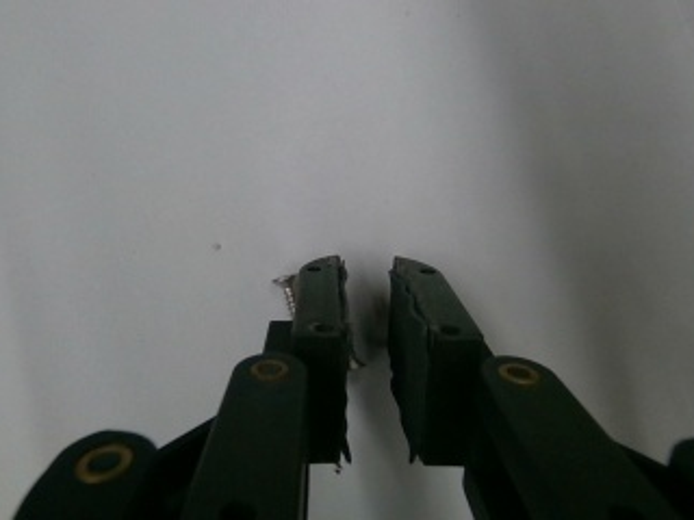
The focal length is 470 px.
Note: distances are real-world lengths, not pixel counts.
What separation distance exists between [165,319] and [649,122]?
129mm

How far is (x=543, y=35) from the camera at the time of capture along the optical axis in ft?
0.397

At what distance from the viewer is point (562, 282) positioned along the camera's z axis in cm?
11.5

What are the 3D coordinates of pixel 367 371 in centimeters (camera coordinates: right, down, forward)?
(0.5, 2.7, 11.4)

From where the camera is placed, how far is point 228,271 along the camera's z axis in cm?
11.9

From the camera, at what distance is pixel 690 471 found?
54 millimetres

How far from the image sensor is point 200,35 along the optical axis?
0.126 meters

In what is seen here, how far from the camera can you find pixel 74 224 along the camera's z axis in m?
0.123

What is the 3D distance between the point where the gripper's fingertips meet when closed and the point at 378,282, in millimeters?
7

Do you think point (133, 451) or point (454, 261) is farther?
point (454, 261)

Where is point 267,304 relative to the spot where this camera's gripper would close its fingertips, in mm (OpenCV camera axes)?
(-22, 5, 5)

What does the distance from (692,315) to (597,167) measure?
40 mm

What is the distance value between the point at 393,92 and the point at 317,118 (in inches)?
0.81

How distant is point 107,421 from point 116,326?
0.024 metres

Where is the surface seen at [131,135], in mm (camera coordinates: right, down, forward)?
(-59, -34, 124)

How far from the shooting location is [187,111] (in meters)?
0.124

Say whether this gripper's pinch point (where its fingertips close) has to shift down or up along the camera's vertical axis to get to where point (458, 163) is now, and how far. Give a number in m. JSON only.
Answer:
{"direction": "up", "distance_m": 0.030}

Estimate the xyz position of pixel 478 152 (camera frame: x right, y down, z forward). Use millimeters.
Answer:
(32, -27, 119)

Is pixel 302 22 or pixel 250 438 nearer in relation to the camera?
pixel 250 438

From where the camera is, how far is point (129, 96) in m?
0.126

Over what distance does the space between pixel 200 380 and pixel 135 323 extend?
2.3cm

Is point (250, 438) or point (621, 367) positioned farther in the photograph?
point (621, 367)

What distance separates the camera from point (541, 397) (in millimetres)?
62

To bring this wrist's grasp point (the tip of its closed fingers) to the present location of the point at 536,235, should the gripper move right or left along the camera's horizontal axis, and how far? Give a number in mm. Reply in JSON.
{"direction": "right", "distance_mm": 44}
